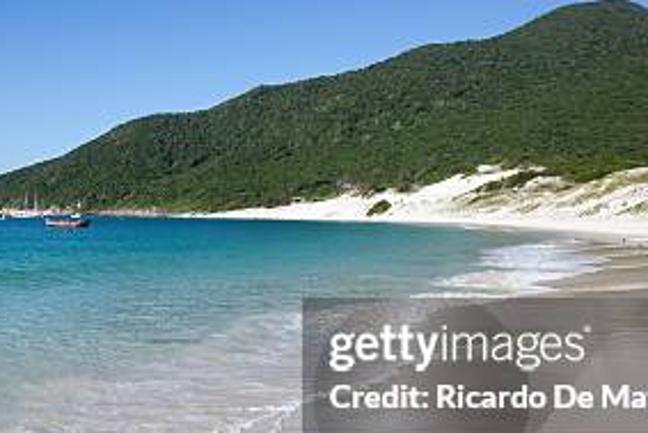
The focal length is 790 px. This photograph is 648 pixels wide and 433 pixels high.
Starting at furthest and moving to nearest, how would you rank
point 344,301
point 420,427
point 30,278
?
point 30,278 → point 344,301 → point 420,427

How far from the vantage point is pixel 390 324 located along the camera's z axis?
1587cm

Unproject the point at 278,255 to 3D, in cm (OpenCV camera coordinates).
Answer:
(-256, 210, 4223)

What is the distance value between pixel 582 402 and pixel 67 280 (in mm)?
20331

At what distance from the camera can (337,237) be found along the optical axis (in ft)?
213

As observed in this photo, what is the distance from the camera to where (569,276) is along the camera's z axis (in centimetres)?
2559

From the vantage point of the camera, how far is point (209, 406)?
30.9 feet

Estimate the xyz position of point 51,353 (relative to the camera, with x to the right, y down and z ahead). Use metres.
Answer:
(-4.60, 2.35, 12.74)

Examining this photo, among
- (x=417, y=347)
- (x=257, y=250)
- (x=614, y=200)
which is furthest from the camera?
(x=614, y=200)

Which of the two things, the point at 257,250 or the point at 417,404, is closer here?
the point at 417,404

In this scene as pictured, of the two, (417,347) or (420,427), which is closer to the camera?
(420,427)

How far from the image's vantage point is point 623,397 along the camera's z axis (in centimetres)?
979

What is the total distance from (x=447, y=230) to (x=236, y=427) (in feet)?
220

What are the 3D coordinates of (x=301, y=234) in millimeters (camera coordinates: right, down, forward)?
(-2331, 1717, 72815)

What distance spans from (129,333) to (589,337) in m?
8.15

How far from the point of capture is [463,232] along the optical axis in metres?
68.6

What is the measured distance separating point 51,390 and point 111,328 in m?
5.66

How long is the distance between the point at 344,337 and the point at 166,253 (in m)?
30.9

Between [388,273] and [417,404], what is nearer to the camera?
[417,404]

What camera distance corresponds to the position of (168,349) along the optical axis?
13.4 metres

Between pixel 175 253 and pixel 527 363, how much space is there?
3438 centimetres

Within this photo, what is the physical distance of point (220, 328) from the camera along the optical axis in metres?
15.9

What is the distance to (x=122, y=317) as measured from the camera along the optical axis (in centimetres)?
1748
